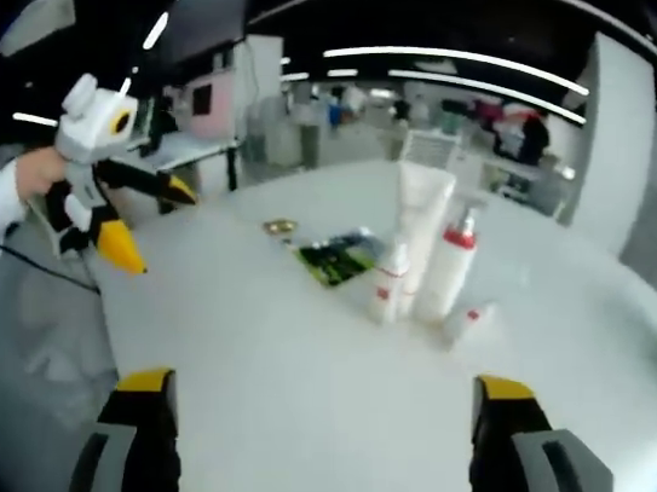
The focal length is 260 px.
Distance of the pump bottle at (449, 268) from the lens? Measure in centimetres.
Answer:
26.1
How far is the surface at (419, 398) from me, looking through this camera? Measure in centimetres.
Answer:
21.5
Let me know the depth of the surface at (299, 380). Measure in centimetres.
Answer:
23.4
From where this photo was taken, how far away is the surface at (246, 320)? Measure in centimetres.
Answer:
29.9
